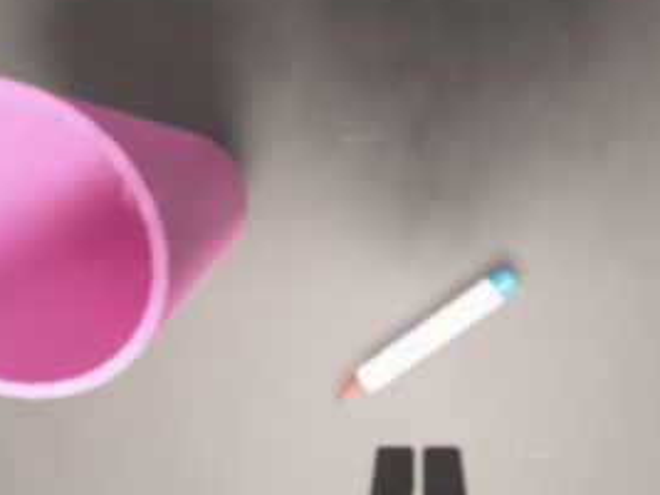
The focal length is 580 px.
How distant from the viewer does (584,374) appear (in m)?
0.235

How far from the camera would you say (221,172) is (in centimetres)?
21.1

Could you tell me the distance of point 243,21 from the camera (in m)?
0.231

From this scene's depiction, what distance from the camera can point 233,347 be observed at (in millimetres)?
255

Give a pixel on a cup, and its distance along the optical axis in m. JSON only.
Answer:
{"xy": [30, 228], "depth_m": 0.197}

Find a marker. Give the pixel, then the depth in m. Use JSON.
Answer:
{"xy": [431, 332], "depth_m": 0.230}

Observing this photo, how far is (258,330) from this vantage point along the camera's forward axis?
0.828 ft

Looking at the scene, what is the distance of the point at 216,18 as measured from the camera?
232mm

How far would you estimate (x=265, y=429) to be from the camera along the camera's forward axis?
0.261 meters
